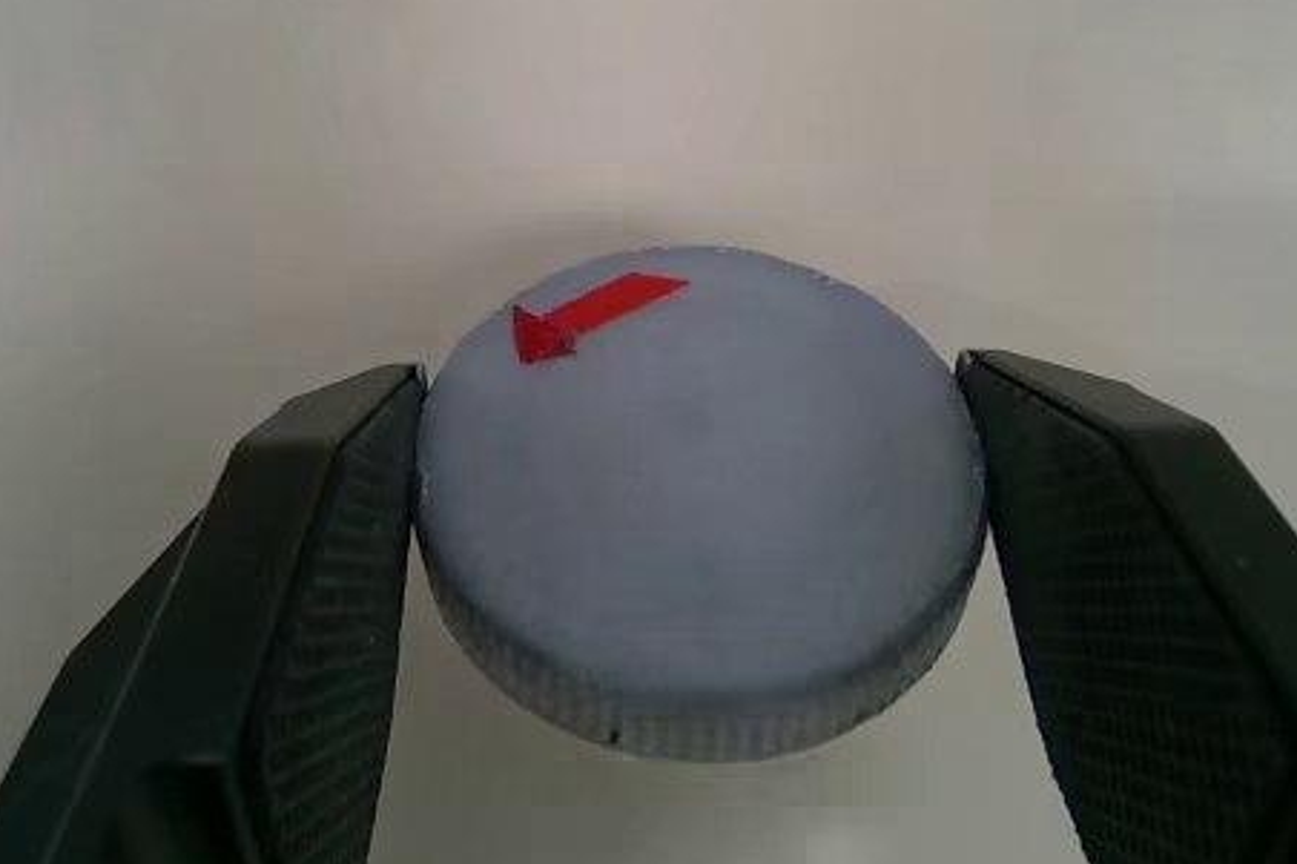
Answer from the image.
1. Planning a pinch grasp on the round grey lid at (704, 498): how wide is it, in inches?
1.8 inches
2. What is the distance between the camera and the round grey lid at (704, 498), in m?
0.086 metres
